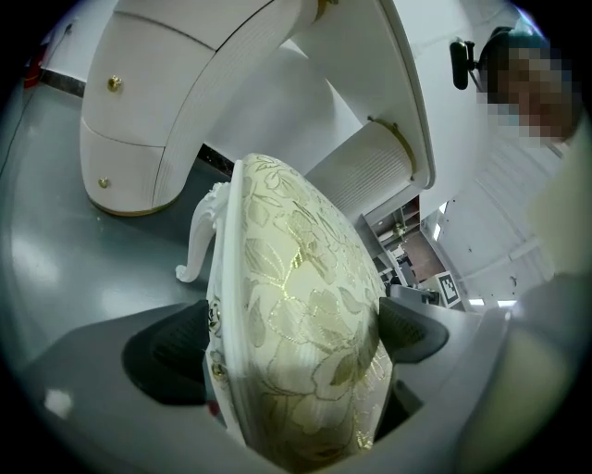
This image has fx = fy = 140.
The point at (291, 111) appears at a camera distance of 560 mm.
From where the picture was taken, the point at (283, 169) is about 105 mm away.
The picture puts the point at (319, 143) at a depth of 713 mm.
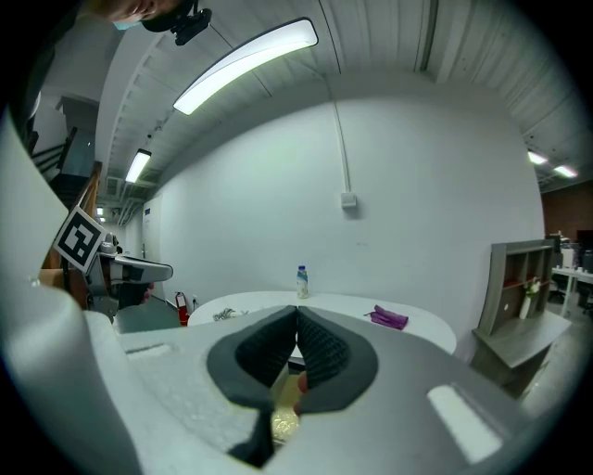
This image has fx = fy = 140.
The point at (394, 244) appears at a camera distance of 739 mm.
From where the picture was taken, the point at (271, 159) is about 1047 mm away.
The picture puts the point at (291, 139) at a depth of 989 mm.
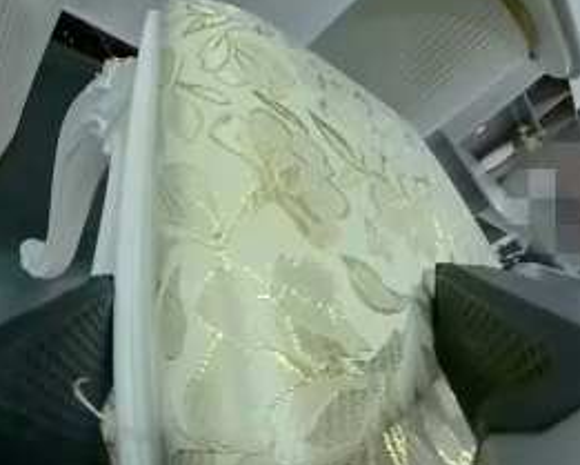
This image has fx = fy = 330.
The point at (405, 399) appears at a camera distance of 88 mm.
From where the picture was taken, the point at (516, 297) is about 70 mm away.
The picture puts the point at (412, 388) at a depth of 90 mm.
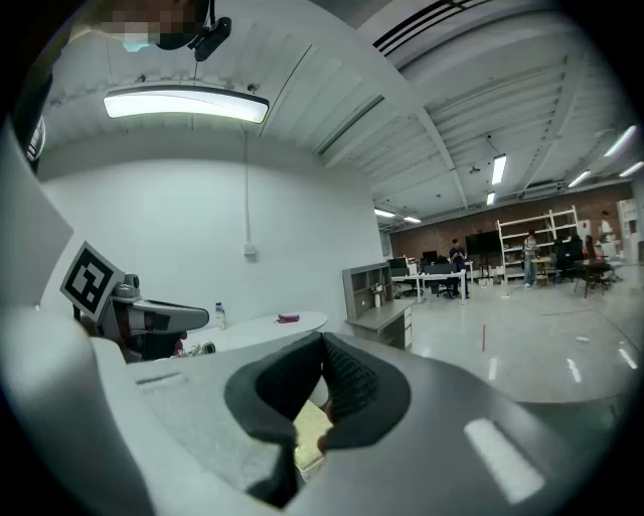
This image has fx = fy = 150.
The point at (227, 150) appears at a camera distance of 1124 mm.
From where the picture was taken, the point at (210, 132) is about 1019 mm away.
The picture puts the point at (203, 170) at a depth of 1000 mm.
